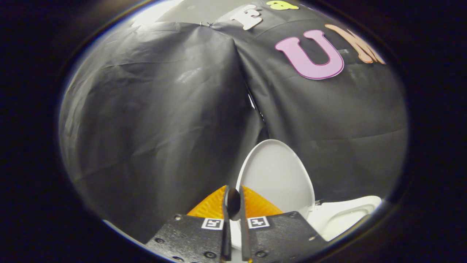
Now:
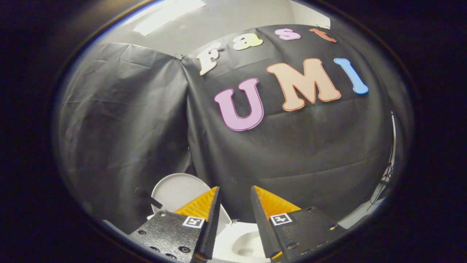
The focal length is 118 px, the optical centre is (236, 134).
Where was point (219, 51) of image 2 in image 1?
[257, 10]
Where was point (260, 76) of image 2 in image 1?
[322, 30]
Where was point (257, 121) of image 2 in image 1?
[339, 69]
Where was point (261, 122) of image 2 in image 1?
[344, 70]
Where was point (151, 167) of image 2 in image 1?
[209, 134]
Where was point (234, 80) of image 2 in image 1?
[293, 30]
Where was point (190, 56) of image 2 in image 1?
[221, 20]
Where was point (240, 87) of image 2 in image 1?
[305, 35]
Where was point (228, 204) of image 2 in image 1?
[313, 179]
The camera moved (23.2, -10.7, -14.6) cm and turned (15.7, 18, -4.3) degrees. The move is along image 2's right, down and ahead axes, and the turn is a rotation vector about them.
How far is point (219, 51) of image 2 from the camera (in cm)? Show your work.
In image 1: (257, 10)
Lens distortion: too large to triangulate
Estimated depth ≈ 74.7 cm
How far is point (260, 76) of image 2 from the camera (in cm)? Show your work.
In image 1: (322, 30)
Lens distortion: too large to triangulate
Estimated depth ≈ 58.0 cm
